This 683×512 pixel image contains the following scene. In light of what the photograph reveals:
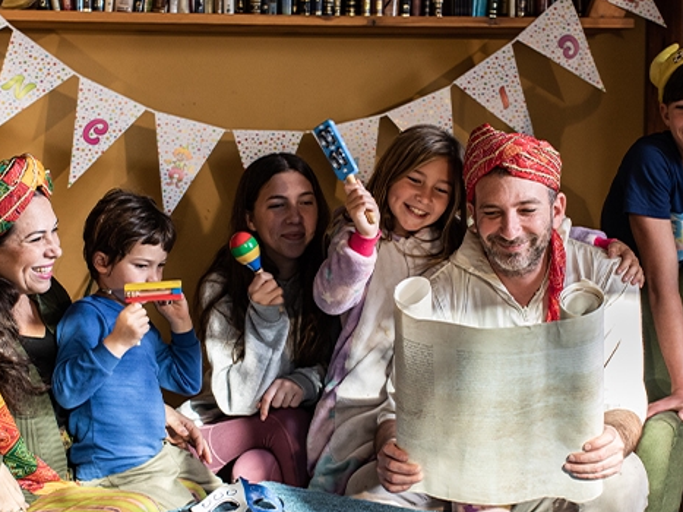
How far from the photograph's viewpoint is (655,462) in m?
2.11

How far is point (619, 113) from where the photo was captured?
3.19 m

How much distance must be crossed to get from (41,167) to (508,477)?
1.12 meters

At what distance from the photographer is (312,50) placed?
306 centimetres

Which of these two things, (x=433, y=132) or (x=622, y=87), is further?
(x=622, y=87)

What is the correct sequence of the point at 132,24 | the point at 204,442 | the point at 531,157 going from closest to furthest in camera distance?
the point at 531,157 < the point at 204,442 < the point at 132,24

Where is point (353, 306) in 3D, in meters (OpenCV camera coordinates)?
(0.03, 0.11, 2.31)

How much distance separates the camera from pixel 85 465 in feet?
7.11

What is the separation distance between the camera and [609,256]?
2.23m

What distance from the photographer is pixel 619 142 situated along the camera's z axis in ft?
10.5

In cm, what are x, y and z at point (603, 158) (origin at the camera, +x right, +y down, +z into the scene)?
(78, -29, 319)

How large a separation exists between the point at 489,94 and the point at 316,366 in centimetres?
97

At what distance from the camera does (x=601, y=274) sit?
2189 mm

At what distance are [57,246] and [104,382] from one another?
29cm

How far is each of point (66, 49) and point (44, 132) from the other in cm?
24

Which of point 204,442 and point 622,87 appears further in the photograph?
point 622,87

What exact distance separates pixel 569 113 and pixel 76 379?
175 centimetres

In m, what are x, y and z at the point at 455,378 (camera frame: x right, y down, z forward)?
(0.17, 0.18, 1.59)

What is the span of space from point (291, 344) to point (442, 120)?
0.84 metres

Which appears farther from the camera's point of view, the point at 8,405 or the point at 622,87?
the point at 622,87

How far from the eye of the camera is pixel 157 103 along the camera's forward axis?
301 centimetres

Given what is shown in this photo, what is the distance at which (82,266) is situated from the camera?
9.97ft

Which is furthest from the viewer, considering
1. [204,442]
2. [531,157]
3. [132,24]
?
[132,24]
